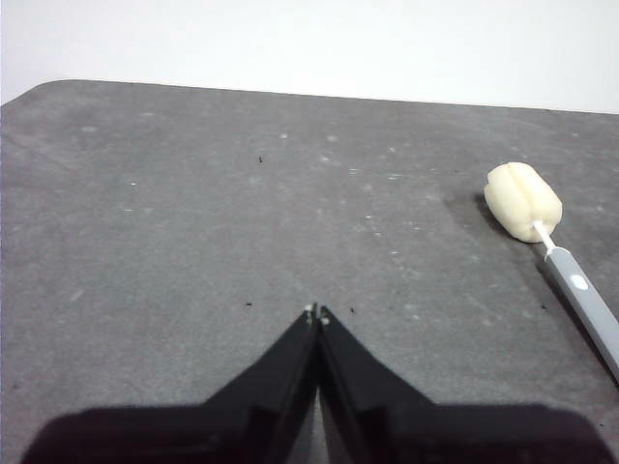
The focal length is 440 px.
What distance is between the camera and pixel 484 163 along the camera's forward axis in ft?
1.833

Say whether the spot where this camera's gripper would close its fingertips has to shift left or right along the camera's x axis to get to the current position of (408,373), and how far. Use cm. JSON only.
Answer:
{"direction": "right", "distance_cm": 5.5}

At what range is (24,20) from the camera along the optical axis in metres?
0.646

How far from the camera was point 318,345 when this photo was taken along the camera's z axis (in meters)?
0.111

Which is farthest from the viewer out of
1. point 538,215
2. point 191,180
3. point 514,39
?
point 514,39

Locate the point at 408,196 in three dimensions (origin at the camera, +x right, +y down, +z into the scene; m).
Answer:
(0.097, -0.038, 0.465)

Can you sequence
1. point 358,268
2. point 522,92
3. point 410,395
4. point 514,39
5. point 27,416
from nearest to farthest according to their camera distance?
point 410,395
point 27,416
point 358,268
point 514,39
point 522,92

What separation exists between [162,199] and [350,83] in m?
0.434

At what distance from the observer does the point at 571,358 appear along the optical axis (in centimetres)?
28.9

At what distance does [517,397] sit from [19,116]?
0.623 meters

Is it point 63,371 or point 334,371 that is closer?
point 334,371

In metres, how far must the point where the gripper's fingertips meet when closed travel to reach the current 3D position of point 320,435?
0.122

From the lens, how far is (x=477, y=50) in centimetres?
71.6

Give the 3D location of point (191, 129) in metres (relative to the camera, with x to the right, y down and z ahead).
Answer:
(-0.163, -0.134, 0.568)

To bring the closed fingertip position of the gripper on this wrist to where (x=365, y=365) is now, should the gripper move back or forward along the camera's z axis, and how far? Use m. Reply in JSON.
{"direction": "back", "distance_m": 0.039}

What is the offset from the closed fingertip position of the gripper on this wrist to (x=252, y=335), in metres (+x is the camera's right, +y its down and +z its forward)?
(-0.041, 0.039, 0.148)

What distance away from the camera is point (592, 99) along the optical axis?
2.544 ft

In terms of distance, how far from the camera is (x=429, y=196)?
1.539 feet

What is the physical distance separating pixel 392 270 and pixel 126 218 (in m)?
0.231

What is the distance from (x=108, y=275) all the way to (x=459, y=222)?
0.311 metres

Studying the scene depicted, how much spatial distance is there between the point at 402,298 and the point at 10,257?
0.291 meters

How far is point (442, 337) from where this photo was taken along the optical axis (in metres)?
0.293

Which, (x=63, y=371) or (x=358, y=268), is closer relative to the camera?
(x=63, y=371)

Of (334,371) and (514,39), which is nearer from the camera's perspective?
(334,371)

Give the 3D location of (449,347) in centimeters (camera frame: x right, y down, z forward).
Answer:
(8.6, 7.5, 28.7)

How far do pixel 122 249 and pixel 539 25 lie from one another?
2.318 feet

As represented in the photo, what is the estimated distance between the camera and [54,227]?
1.184 feet
